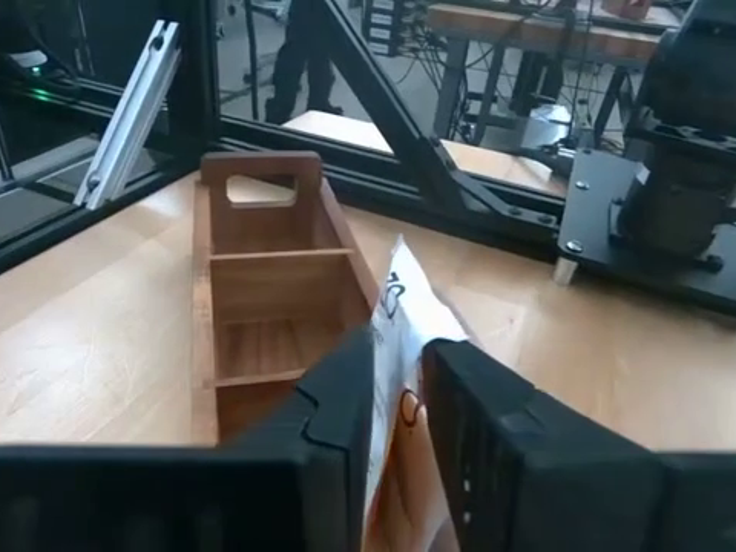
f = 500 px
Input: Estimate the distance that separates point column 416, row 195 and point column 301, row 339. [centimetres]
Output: 16.1 cm.
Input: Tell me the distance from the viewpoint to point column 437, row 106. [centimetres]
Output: 166.4 cm.
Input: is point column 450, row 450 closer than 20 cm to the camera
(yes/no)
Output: Yes.
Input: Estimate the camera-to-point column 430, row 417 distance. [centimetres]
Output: 10.0 cm.
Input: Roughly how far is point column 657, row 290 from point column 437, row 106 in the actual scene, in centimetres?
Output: 146.3 cm.
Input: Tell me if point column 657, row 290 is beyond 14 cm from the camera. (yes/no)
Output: Yes.
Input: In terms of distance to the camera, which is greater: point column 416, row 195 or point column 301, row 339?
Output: Point column 416, row 195.
